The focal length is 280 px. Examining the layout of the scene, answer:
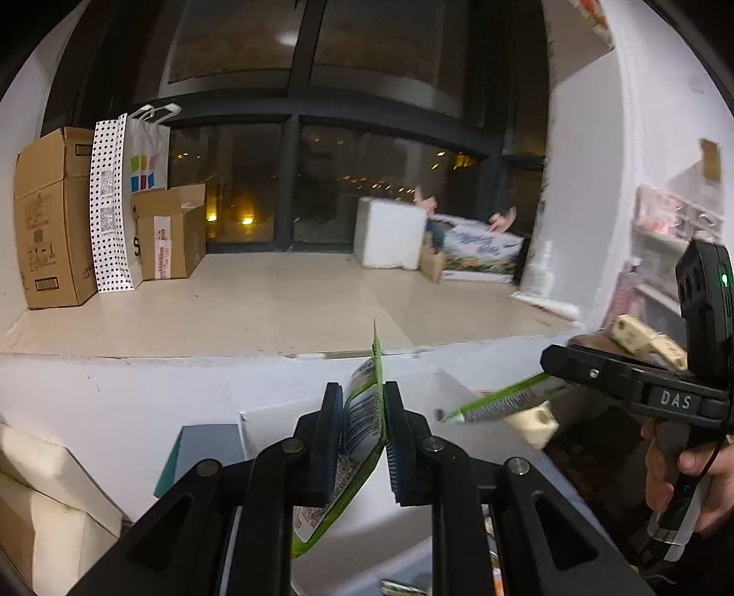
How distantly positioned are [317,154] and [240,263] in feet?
1.309

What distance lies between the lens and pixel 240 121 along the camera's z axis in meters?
0.618

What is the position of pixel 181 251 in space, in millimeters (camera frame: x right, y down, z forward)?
(-407, -148, 532)

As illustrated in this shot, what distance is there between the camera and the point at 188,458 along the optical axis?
1.026ft

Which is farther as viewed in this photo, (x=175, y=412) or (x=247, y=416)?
(x=175, y=412)

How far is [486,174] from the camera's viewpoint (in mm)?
880

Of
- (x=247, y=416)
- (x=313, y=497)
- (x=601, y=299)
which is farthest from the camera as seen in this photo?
(x=601, y=299)

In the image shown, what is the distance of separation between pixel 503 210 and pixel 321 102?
2.409ft

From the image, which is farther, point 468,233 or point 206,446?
point 468,233

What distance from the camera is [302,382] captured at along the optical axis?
15.33 inches

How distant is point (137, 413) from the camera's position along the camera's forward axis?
1.084ft

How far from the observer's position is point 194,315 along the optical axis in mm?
424

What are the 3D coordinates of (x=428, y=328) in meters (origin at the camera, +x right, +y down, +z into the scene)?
(0.116, 0.020, 0.486)

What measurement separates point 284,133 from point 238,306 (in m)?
0.547

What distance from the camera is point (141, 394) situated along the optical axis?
12.62 inches

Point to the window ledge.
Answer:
[257, 317]

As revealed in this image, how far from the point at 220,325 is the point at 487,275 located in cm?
72.4

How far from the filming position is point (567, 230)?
0.618 m
